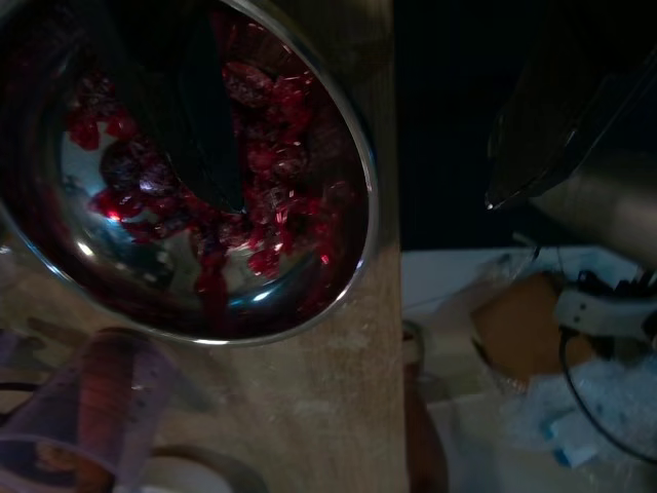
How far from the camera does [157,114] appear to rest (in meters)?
0.068

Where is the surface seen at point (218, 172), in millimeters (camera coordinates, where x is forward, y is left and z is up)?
(90, 24, 15)

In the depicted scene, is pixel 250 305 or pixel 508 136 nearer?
pixel 508 136

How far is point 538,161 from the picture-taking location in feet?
0.275

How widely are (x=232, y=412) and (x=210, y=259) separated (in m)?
0.229

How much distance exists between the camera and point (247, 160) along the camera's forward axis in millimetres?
214

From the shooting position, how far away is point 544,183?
8.6 cm

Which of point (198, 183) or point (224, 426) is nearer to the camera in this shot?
point (198, 183)

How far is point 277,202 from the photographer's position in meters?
0.229

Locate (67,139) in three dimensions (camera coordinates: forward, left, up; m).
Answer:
(0.217, 0.137, 0.054)

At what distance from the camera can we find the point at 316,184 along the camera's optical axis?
0.222m

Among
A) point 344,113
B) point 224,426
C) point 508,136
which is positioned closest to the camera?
point 508,136

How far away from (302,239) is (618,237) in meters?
0.269

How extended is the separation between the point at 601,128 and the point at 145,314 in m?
0.253

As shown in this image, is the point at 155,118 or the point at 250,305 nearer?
the point at 155,118

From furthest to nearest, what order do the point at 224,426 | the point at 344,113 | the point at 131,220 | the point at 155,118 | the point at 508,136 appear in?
the point at 224,426 → the point at 131,220 → the point at 344,113 → the point at 508,136 → the point at 155,118

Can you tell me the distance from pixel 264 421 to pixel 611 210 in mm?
371

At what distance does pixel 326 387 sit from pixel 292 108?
0.263 metres

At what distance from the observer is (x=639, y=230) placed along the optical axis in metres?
0.324

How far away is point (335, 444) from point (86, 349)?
0.265 m

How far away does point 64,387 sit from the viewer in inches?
11.31

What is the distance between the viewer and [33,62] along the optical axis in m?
0.182

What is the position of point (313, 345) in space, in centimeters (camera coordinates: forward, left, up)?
(33.6, 1.3, -8.4)
